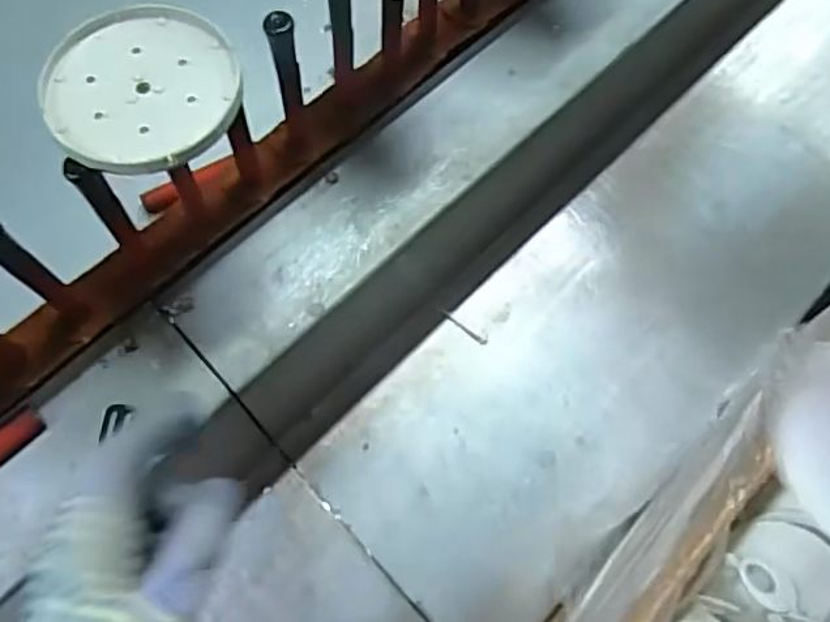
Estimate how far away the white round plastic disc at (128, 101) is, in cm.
42.8
